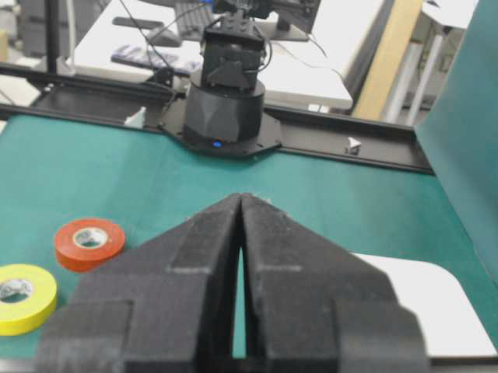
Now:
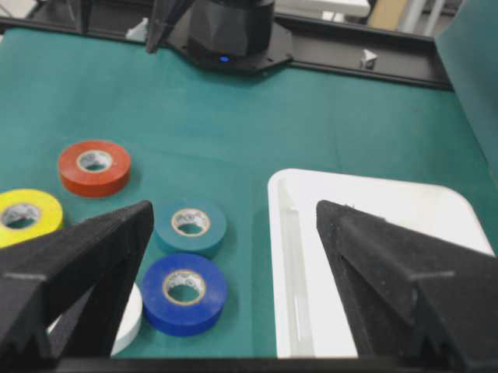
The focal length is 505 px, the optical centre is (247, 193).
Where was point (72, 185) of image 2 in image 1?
[67, 261]
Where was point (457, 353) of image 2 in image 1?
on the gripper
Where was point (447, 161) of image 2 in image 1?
[433, 240]
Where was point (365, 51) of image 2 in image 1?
[349, 139]
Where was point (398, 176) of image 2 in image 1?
[386, 254]
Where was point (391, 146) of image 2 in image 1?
[377, 225]
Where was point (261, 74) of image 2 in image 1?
[252, 159]
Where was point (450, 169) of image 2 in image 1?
[436, 247]
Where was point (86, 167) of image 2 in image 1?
[82, 244]
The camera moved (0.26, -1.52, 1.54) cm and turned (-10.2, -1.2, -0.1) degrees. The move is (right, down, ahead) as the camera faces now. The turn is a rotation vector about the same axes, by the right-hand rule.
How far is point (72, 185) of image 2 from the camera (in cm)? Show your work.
Match in image 1: (67, 261)
Lens distortion: small
Without the rotation = (67, 261) rotated by (10.2, 1.2, 0.1) degrees = (80, 170)
Parallax in y = 170 − 185 = -15 px
Pixels from centre = 170 − 193 = -23 px
Depth = (focal length × move down − pixels from centre × move ahead) ÷ parallax = (505 × (-1.52) − (-23) × 1.54) ÷ (-15) = (-767.6 − (-35.42)) ÷ (-15) = -732.18 ÷ (-15) = 48.8 cm
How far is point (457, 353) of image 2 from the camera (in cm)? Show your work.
Match in image 1: it moves with the camera, so can't triangulate
Depth ≈ 7.8 cm
